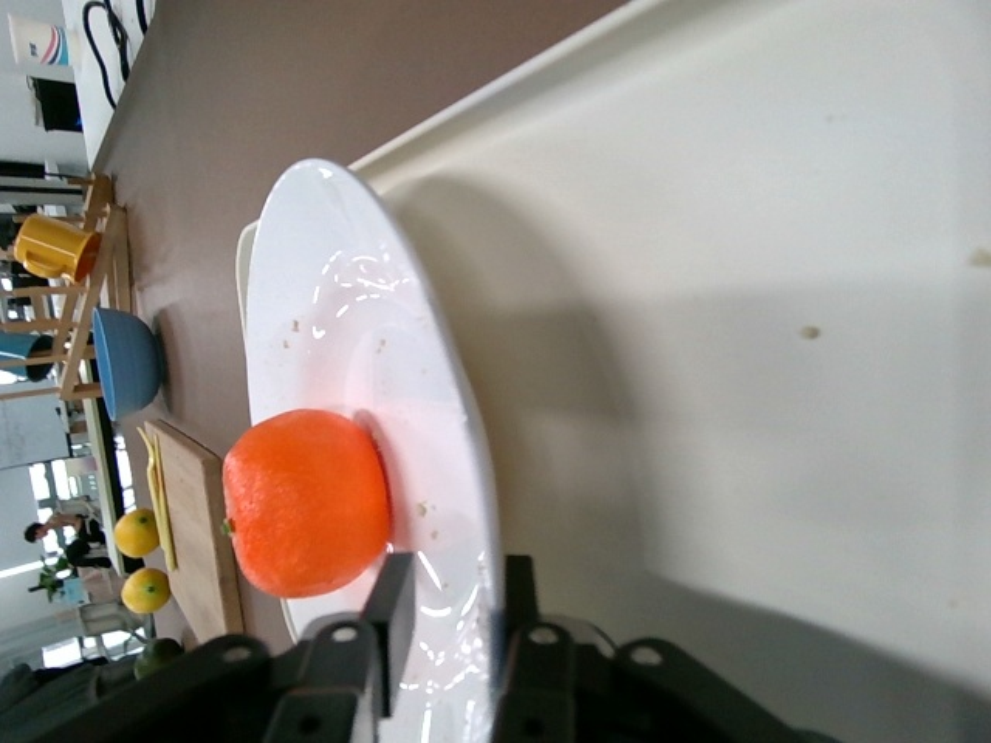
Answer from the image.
The straight-line distance between the gripper tips and the orange at (307, 503) is 3 inches.
